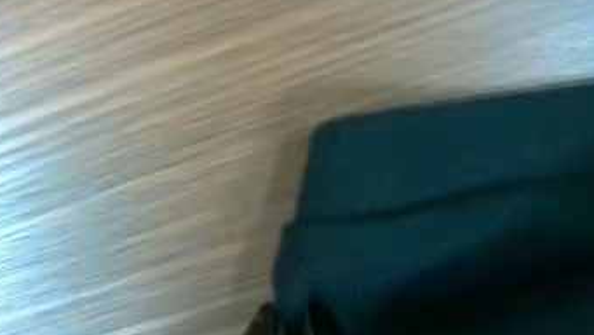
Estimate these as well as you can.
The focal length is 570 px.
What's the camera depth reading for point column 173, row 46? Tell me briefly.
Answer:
Close to 99 mm.
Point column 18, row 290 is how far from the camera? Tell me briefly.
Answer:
Around 103 mm.
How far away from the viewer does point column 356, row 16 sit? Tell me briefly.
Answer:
Approximately 99 mm.
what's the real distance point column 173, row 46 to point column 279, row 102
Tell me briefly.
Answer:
Looks like 21 mm.
